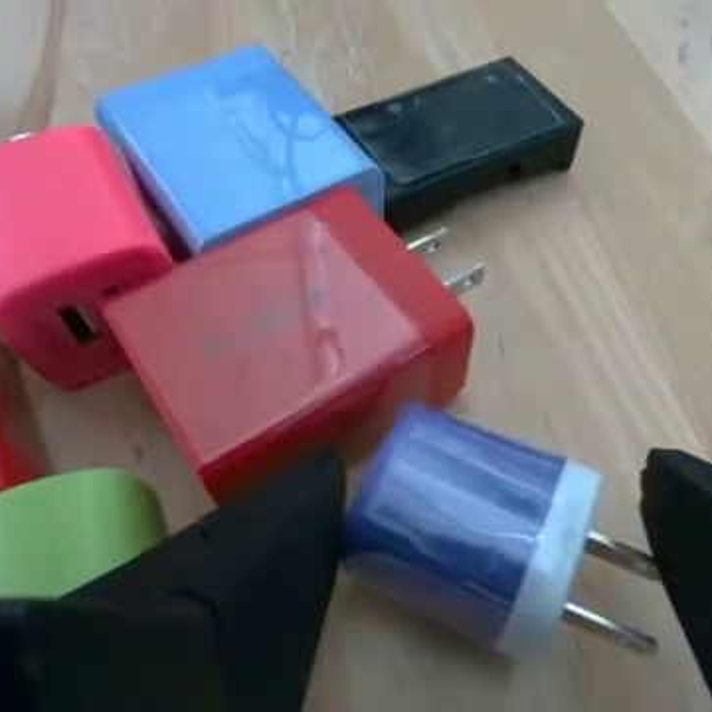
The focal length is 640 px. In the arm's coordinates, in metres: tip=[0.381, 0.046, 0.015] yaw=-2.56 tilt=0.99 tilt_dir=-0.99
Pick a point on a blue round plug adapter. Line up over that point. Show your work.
Blue round plug adapter: at (467, 525)
Going straight down, the gripper lands at: (489, 470)
Gap right in the picture ≈ -0.005 m
Gap up in the picture ≈ -0.015 m
Picture right, in the arm's axes = (cos(yaw), sin(yaw)) = (cos(-2.56), sin(-2.56)) = (-0.836, -0.549)
Picture up, in the arm's axes = (-sin(yaw), cos(yaw)) = (0.549, -0.836)
Move = gap right × picture right + gap up × picture up = -0.005 × (-0.836, -0.549) + (-0.015) × (0.549, -0.836) = (-0.004, 0.015) m
New position = tip + move = (0.381, 0.046) + (-0.004, 0.015) = (0.377, 0.061) m
Length of the move = √((-0.004)² + 0.015²) = 0.016 m
Lined up already (within 0.02 m)? 0.016 < 0.02, so yes
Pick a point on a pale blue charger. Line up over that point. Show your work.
Pale blue charger: at (238, 145)
Going straight down, the gripper lands at: (489, 470)
Gap right in the picture ≈ -0.052 m
Gap up in the picture ≈ 0.071 m
Picture right, in the arm's axes = (cos(yaw), sin(yaw)) = (cos(-2.56), sin(-2.56)) = (-0.836, -0.549)
Picture up, in the arm's axes = (-sin(yaw), cos(yaw)) = (0.549, -0.836)
Move = gap right × picture right + gap up × picture up = -0.052 × (-0.836, -0.549) + 0.071 × (0.549, -0.836) = (0.082, -0.031) m
New position = tip + move = (0.381, 0.046) + (0.082, -0.031) = (0.463, 0.015) m
Length of the move = √(0.082² + (-0.031)²) = 0.088 m
Lined up already (within 0.02 m)? 0.088 ≥ 0.02, so no
